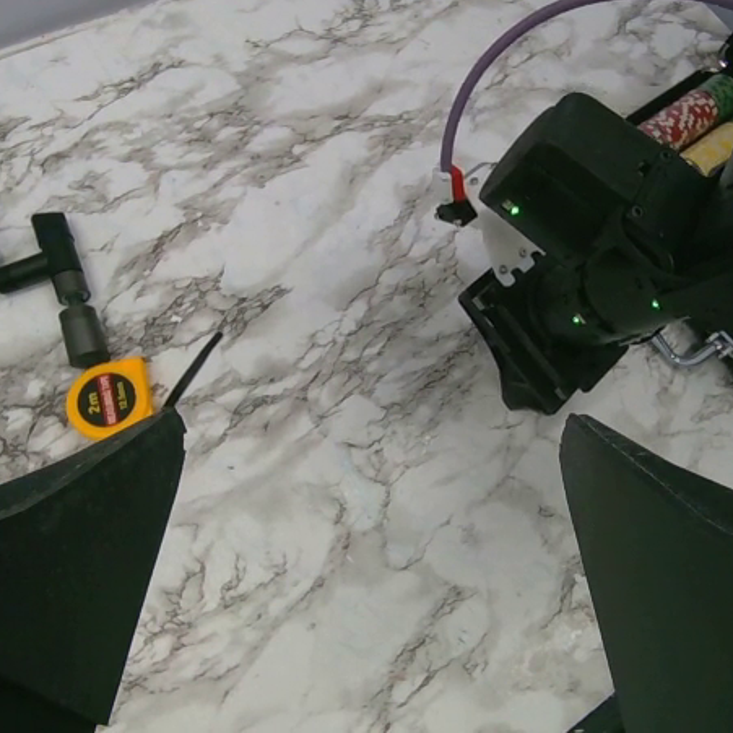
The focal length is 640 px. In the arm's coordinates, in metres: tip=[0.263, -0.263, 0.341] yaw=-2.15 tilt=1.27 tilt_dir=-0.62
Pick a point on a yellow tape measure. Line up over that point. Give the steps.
Yellow tape measure: at (109, 399)
Spot straight below the gripper: (333, 555)
Gap right in the picture ≈ -0.161 m
Gap up in the picture ≈ 0.102 m
Picture right, in the arm's axes = (cos(yaw), sin(yaw)) = (cos(-2.15), sin(-2.15)) = (-0.547, -0.837)
Picture up, in the arm's axes = (-sin(yaw), cos(yaw)) = (0.837, -0.547)
Move = gap right × picture right + gap up × picture up = -0.161 × (-0.547, -0.837) + 0.102 × (0.837, -0.547) = (0.173, 0.079) m
Target = tip + move = (0.263, -0.263) + (0.173, 0.079) = (0.436, -0.184) m
Distance to move = √(0.173² + 0.079²) = 0.190 m
Lined up before the move (within 0.02 m)? 0.190 ≥ 0.02, so no
